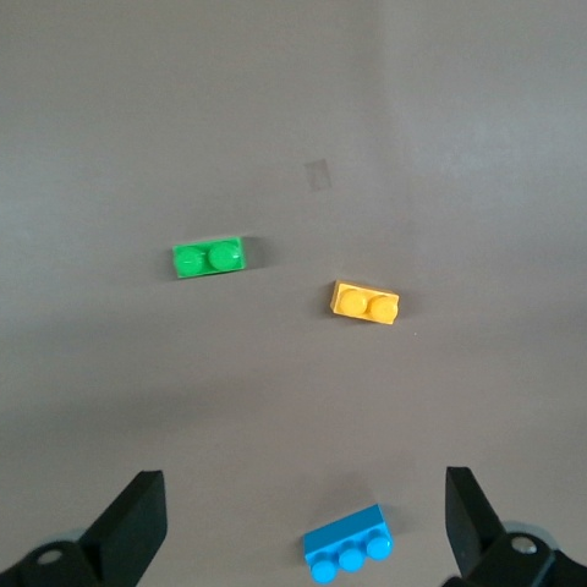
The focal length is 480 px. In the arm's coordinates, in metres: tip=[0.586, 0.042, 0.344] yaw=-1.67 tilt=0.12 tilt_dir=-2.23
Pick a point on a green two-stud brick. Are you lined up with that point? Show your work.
Green two-stud brick: pixel (209, 257)
Going straight down, the gripper lands at: (293, 307)
Offset right in the image ≈ -0.076 m
Offset up in the image ≈ 0.059 m
Image right, in the arm's axes = (cos(yaw), sin(yaw)) = (cos(-1.67), sin(-1.67)) = (-0.099, -0.995)
Image up, in the arm's axes = (-sin(yaw), cos(yaw)) = (0.995, -0.099)
Move = offset right × image right + offset up × image up = -0.076 × (-0.099, -0.995) + 0.059 × (0.995, -0.099) = (0.066, 0.070) m
Goal = tip + move = (0.586, 0.042) + (0.066, 0.070) = (0.652, 0.112) m
Length of the move = √(0.066² + 0.070²) = 0.096 m
Lined up (within 0.02 m)? 0.096 ≥ 0.02, so no
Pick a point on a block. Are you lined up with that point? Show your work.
Block: pixel (340, 544)
Going straight down, the gripper lands at: (293, 307)
Offset right in the image ≈ 0.041 m
Offset up in the image ≈ -0.251 m
Image right, in the arm's axes = (cos(yaw), sin(yaw)) = (cos(-1.67), sin(-1.67)) = (-0.099, -0.995)
Image up, in the arm's axes = (-sin(yaw), cos(yaw)) = (0.995, -0.099)
Move = offset right × image right + offset up × image up = 0.041 × (-0.099, -0.995) + (-0.251) × (0.995, -0.099) = (-0.254, -0.016) m
Goal = tip + move = (0.586, 0.042) + (-0.254, -0.016) = (0.332, 0.026) m
Length of the move = √((-0.254)² + (-0.016)²) = 0.255 m
Lined up (within 0.02 m)? 0.255 ≥ 0.02, so no
